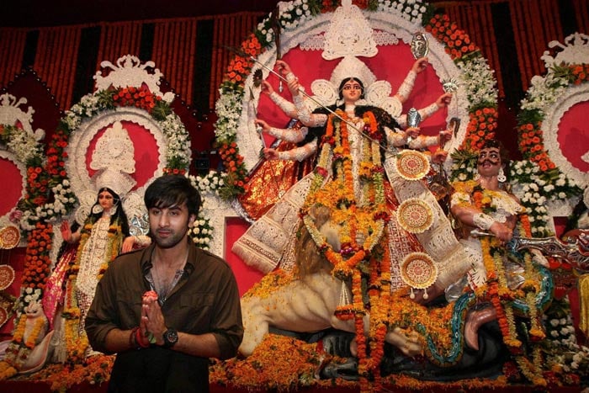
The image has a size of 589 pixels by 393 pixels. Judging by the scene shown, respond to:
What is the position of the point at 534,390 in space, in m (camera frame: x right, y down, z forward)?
(1.74, 1.41, 3.92)

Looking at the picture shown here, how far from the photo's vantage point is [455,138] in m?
5.66

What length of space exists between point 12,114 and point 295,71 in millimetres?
3595

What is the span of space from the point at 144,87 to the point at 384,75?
289cm

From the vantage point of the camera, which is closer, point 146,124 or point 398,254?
point 398,254

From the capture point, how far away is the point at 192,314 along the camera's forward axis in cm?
235

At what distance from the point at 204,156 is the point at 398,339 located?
317cm

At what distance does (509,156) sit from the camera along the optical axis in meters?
5.77

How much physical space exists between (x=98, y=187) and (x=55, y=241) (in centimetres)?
78

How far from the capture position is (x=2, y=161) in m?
6.53

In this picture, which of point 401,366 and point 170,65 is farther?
point 170,65

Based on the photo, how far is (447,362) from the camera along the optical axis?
13.4ft

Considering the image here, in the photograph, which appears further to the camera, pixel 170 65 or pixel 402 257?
pixel 170 65

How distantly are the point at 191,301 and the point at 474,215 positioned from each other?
2.98 meters

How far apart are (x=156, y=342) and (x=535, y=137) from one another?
471cm

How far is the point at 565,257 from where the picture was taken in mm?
4309

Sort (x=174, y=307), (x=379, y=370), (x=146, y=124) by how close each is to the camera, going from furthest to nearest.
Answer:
1. (x=146, y=124)
2. (x=379, y=370)
3. (x=174, y=307)

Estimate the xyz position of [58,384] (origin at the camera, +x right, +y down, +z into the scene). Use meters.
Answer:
(-1.88, 1.49, 4.29)

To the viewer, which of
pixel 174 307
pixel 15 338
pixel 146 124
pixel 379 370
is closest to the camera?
pixel 174 307

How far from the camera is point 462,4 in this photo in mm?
6602

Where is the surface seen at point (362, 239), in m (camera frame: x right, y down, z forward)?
(0.57, 0.36, 4.53)

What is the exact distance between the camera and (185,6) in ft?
22.8

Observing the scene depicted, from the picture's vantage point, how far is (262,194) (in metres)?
5.75
